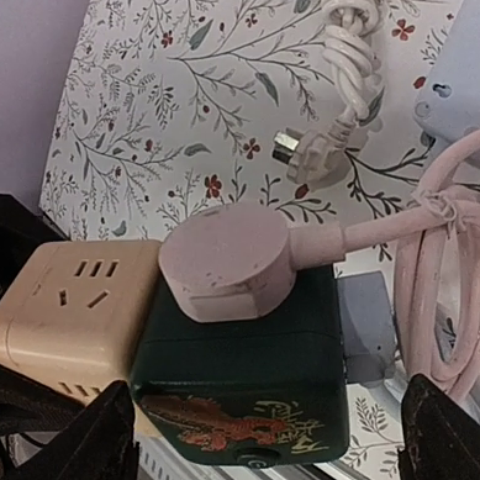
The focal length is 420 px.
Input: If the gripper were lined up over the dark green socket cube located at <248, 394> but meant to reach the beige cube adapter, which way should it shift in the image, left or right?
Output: left
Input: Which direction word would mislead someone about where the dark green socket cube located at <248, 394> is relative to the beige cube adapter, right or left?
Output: left
